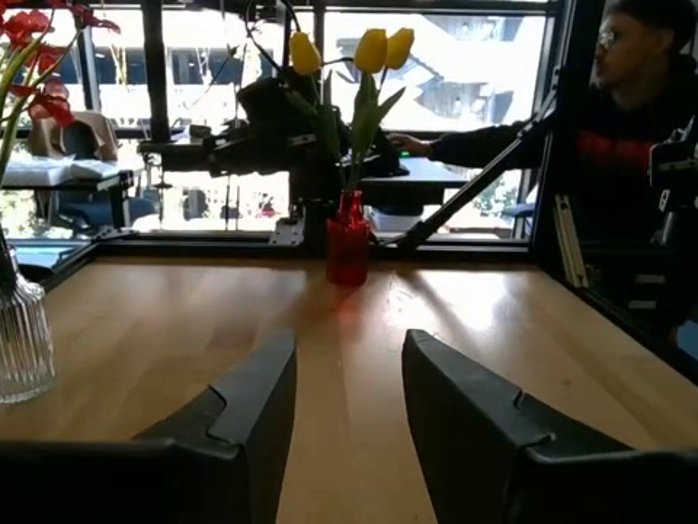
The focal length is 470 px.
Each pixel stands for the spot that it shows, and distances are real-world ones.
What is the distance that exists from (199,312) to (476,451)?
524 mm

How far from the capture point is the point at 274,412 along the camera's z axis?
7.2 cm

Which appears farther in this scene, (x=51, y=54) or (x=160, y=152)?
(x=160, y=152)

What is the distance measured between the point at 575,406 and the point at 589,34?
528mm

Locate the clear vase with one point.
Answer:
(12, 342)

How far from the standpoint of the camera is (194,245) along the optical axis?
74.4 cm

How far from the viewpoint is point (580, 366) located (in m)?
0.48

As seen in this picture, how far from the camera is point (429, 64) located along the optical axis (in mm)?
3321

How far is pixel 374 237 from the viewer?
78.1cm

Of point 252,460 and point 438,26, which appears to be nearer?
point 252,460

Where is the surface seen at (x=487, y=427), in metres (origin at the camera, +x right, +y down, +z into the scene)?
(0.019, 0.023, 0.066)

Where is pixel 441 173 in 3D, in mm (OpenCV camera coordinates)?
(231, -222, 1217)

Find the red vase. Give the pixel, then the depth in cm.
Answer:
[348, 251], 66.1 cm

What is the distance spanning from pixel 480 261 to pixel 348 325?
13.19 inches

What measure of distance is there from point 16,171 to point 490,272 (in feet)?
6.21

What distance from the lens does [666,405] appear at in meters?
0.43

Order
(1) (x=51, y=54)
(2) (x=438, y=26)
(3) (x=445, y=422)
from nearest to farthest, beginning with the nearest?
(3) (x=445, y=422)
(1) (x=51, y=54)
(2) (x=438, y=26)

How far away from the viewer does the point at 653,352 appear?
0.53 m

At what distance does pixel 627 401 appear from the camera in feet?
1.41
